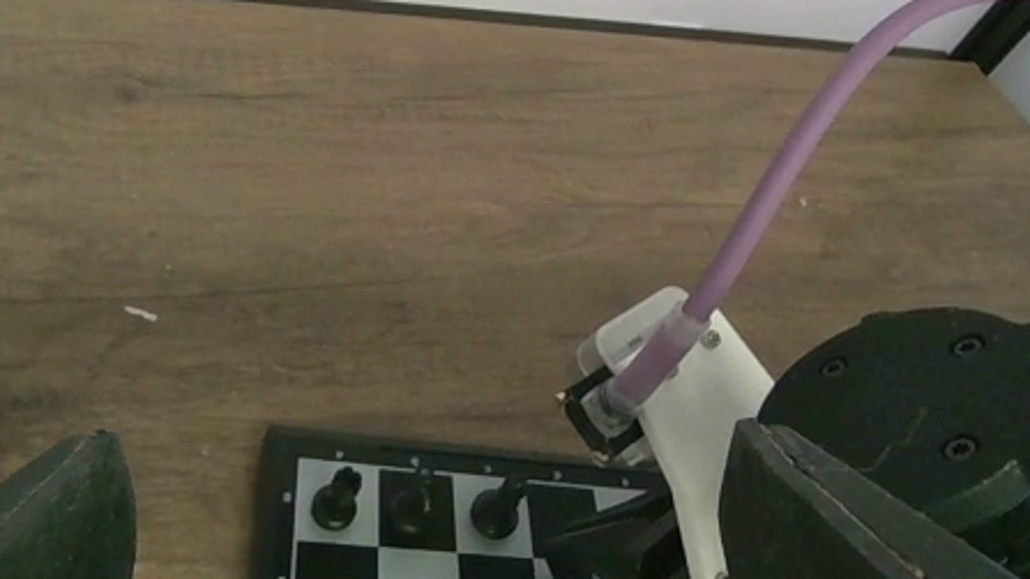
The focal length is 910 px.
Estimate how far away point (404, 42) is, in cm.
60.1
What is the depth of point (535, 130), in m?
0.57
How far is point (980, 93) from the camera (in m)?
0.78
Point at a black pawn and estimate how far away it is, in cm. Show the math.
Location: (335, 504)
Edge pixels: (317, 523), (360, 481)
Size in pixels = √((360 - 317)² + (523 - 481)²) = 60 px
Real size ≈ 2.2 cm
Distance = focal length · real size / size in pixels = 910 · 2.2 / 60 = 33.4 cm
